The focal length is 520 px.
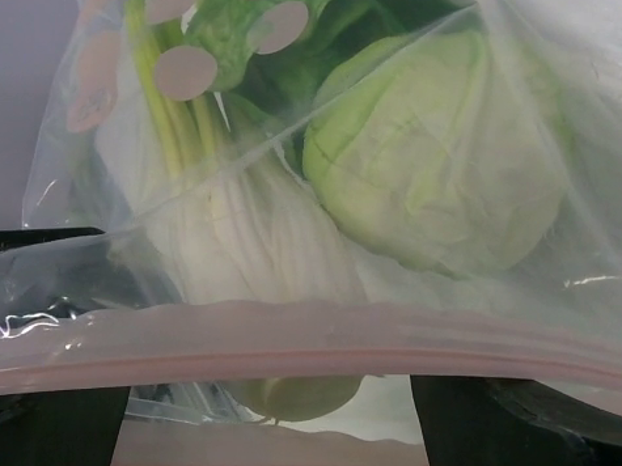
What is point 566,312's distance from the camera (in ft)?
0.654

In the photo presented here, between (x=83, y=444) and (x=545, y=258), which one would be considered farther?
(x=545, y=258)

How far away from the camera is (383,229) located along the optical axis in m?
0.179

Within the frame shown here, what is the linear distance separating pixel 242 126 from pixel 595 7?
148 mm

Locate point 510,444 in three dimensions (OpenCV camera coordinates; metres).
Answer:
(0.032, 0.033, 0.081)

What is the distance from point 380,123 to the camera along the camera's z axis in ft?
0.609

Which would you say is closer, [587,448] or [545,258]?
[587,448]

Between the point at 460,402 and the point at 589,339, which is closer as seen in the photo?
the point at 460,402

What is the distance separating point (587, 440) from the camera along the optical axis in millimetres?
65

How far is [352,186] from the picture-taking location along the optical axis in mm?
181

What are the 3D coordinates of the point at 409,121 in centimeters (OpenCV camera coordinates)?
(3.4, -3.9, 18.6)

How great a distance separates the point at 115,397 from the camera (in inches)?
4.96

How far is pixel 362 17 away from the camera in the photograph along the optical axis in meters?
0.204

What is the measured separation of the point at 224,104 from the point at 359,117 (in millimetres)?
55

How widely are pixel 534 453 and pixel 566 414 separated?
0.012 m

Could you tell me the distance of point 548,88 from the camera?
211 millimetres

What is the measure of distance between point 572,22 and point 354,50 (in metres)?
0.094
